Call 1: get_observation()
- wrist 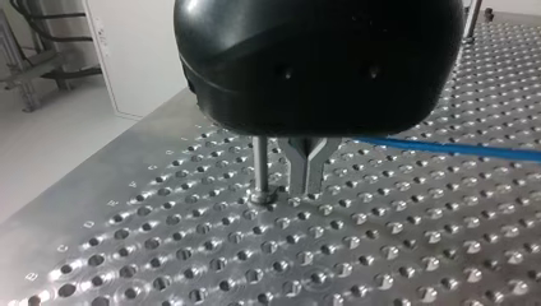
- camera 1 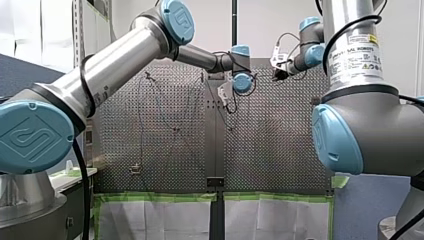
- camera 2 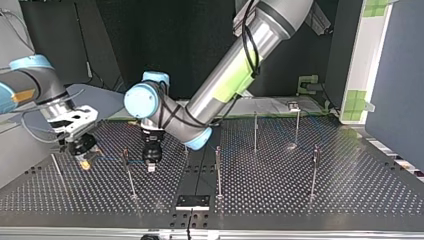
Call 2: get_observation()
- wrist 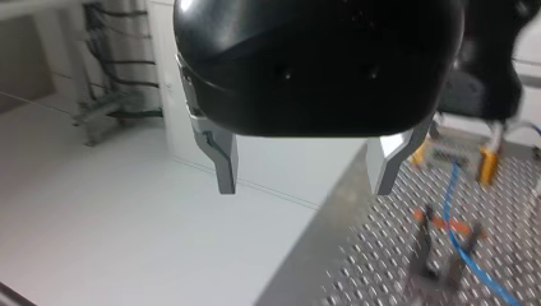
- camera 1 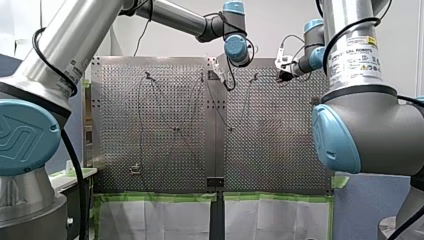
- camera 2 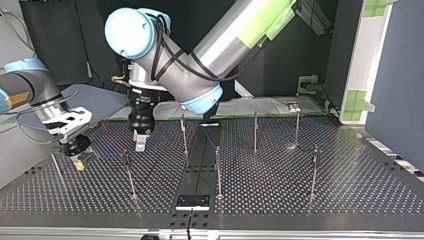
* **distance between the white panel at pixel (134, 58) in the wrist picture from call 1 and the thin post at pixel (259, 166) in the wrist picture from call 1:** 144 cm
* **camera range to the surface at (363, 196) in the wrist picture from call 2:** 52 cm
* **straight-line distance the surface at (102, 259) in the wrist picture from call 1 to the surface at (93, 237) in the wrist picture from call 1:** 2 cm
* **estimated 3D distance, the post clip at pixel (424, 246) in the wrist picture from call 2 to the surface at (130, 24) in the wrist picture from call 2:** 188 cm
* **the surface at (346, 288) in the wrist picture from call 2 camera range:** 39 cm
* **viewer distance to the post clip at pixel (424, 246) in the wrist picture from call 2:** 23 cm
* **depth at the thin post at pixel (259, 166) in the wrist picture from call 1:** 23 cm
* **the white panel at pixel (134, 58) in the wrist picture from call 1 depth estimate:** 151 cm
